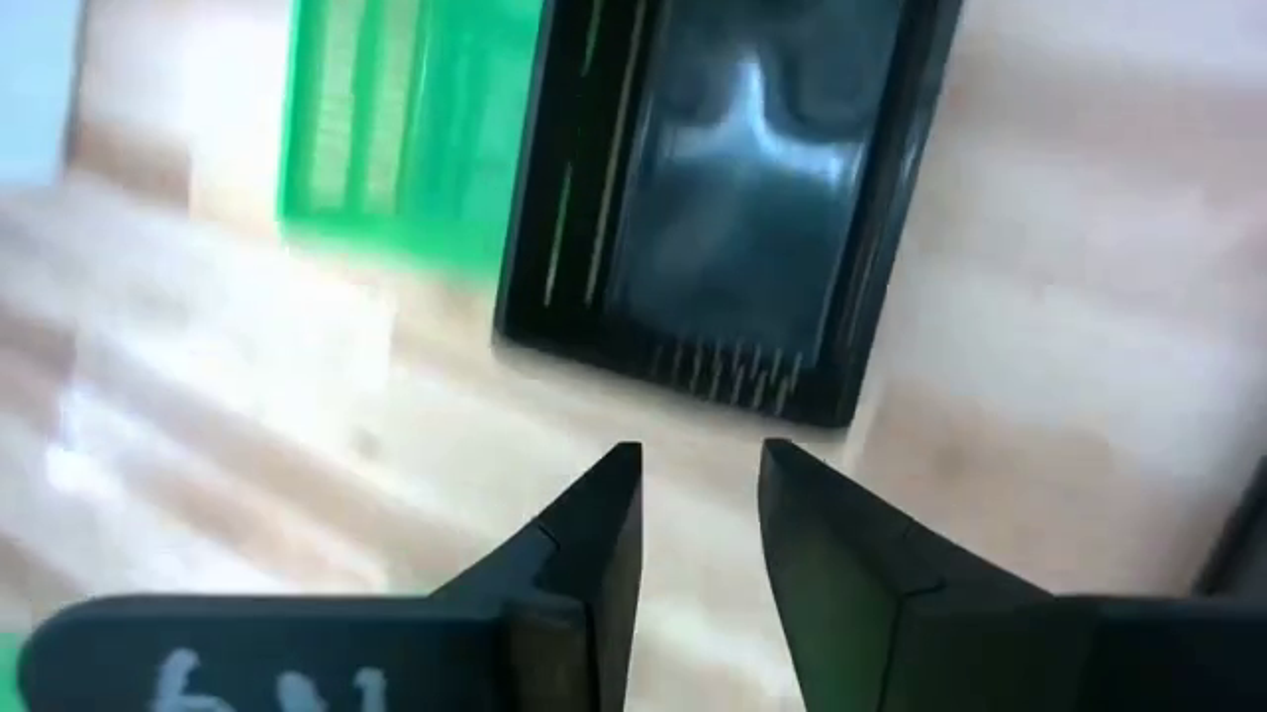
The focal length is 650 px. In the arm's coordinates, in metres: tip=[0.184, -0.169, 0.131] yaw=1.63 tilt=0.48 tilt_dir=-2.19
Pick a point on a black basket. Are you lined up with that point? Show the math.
Black basket: pixel (733, 115)
Spot straight below the gripper: (802, 387)
Offset right in the picture ≈ -0.025 m
Offset up in the picture ≈ 0.099 m
Picture right, in the arm's axes = (cos(yaw), sin(yaw)) = (cos(1.63), sin(1.63)) = (-0.059, 0.998)
Picture up, in the arm's axes = (-sin(yaw), cos(yaw)) = (-0.998, -0.059)
Move = offset right × picture right + offset up × picture up = -0.025 × (-0.059, 0.998) + 0.099 × (-0.998, -0.059) = (-0.097, -0.031) m
Goal = tip + move = (0.184, -0.169) + (-0.097, -0.031) = (0.087, -0.200) m
Length of the move = √((-0.097)² + (-0.031)²) = 0.102 m
Lined up (within 0.02 m)? 0.102 ≥ 0.02, so no
